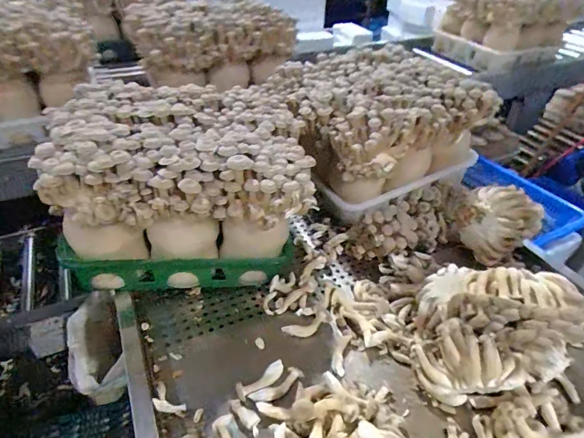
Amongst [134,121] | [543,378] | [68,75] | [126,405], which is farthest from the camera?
[126,405]

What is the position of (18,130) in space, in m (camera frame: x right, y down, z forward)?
(-0.731, -0.238, 1.037)

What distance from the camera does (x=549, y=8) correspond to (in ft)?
5.43

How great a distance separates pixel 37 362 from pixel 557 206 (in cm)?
208.5

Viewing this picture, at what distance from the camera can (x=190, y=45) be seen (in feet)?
3.57

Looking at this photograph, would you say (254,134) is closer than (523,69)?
Yes

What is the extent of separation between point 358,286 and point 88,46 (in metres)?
0.98

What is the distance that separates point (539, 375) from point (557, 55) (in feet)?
6.12

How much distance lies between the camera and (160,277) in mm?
766

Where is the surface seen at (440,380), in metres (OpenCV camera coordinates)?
(0.235, 0.256, 0.615)

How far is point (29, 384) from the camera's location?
1.54 metres

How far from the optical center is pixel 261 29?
1.16 m

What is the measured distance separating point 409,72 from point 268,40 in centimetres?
42.3

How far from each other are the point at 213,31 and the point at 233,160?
2.067 ft

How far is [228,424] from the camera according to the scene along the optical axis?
57.9cm

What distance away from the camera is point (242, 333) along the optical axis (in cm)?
74.4

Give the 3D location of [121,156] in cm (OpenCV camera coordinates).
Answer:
(-27.0, -9.9, 61.5)

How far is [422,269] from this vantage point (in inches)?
34.15

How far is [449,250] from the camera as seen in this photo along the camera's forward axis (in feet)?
3.03

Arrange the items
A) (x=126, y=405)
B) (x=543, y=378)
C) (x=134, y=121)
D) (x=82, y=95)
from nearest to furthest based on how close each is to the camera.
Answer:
(x=543, y=378)
(x=134, y=121)
(x=82, y=95)
(x=126, y=405)

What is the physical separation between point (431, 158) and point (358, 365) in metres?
0.59

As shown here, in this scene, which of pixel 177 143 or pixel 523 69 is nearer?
pixel 177 143

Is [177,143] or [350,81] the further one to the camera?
[350,81]
